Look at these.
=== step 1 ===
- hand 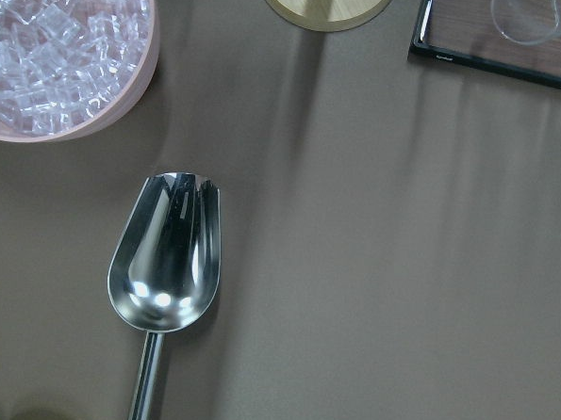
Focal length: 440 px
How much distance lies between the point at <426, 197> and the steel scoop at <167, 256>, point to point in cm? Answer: 25.3
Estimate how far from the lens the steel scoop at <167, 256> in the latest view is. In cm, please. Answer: 40.1
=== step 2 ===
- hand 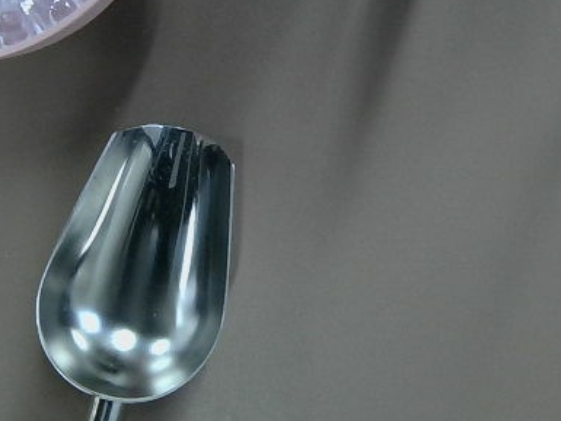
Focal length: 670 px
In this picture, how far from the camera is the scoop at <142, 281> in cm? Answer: 36.2
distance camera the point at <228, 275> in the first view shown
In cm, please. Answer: 42.7
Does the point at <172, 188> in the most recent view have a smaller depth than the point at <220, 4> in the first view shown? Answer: yes
